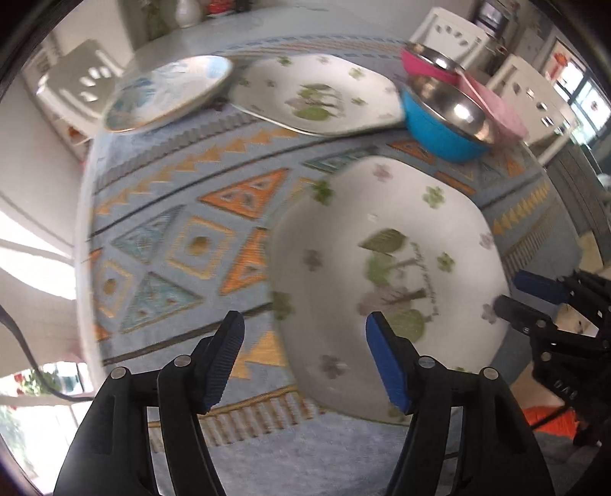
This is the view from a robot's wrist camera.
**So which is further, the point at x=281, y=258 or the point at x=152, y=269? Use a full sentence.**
Of the point at x=281, y=258 and the point at x=152, y=269, the camera is farther from the point at x=152, y=269.

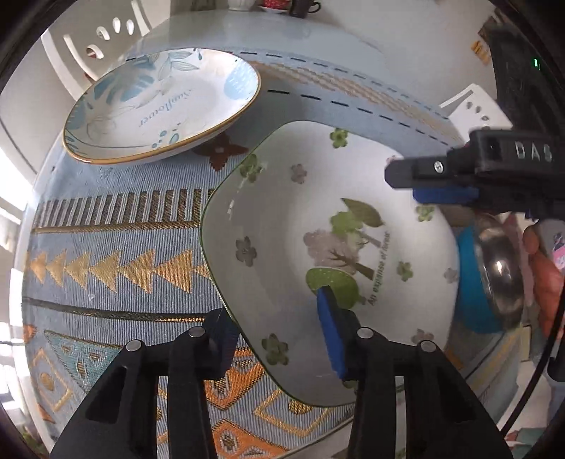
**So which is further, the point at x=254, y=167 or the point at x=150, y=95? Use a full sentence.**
Of the point at x=254, y=167 and the point at x=150, y=95, the camera is farther from the point at x=150, y=95.

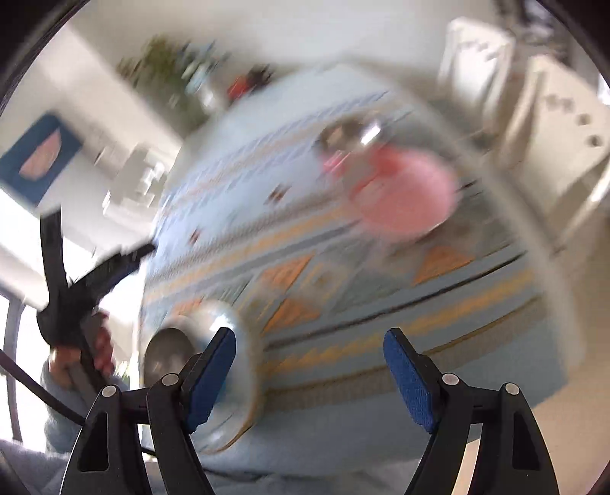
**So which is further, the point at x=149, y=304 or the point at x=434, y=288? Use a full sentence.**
Of the point at x=149, y=304 and the point at x=434, y=288, the camera is farther from the point at x=149, y=304.

